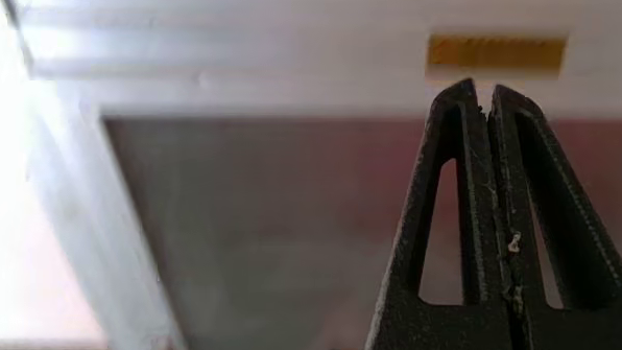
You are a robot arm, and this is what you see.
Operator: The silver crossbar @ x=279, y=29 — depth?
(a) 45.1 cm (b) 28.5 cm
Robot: a
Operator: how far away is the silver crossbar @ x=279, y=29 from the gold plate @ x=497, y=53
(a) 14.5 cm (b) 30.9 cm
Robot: a
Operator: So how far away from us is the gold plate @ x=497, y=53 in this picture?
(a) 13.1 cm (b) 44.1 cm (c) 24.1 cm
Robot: b
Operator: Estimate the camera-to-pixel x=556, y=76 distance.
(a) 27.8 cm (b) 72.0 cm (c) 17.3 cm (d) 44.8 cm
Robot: d
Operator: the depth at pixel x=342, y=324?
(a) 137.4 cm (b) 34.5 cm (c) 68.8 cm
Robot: c
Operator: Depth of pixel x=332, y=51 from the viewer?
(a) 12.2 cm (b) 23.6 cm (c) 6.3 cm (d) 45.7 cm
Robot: d
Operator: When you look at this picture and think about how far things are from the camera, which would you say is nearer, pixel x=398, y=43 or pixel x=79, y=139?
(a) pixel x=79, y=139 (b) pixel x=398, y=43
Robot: b
